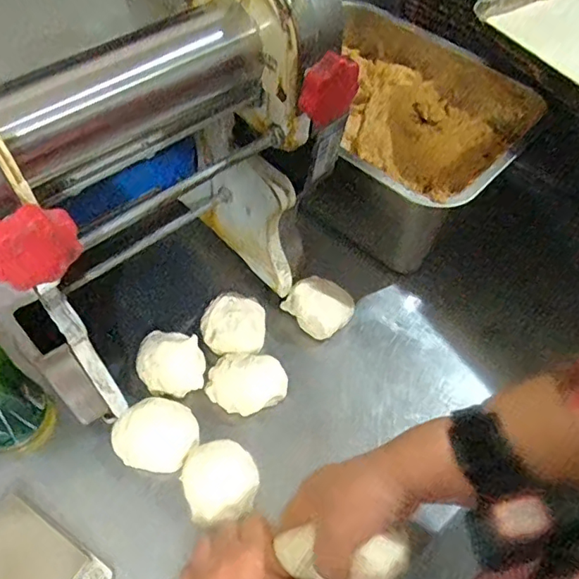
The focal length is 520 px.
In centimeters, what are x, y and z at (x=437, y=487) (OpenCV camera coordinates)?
(9.9, 13.2, 34.9)

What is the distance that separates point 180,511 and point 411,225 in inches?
16.25

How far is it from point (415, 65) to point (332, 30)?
0.400 meters

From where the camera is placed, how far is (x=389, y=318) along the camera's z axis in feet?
2.009

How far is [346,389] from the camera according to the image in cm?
56.7

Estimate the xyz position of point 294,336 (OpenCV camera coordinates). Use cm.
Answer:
(0.6, 5.3, 59.5)

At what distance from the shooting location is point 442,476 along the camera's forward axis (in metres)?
0.348

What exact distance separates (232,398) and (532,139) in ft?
1.551

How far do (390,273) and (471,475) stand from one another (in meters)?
0.345

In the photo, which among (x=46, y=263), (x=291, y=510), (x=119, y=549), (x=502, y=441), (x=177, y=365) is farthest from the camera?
(x=177, y=365)

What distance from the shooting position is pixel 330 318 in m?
0.567

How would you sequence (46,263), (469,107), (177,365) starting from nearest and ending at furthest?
(46,263) → (177,365) → (469,107)

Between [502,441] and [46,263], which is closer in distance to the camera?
[46,263]

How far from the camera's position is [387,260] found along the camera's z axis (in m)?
0.660

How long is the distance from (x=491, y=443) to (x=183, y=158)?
371mm

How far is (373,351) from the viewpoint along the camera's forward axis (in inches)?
23.34

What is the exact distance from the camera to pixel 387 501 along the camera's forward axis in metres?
0.357

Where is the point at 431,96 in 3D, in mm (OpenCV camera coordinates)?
(186, -254, 689)

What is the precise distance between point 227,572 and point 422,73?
62.4cm

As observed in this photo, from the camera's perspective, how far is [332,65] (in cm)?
32.5

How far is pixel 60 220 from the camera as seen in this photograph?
0.263 metres

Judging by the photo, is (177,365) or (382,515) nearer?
(382,515)

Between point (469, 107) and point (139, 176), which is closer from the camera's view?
point (139, 176)
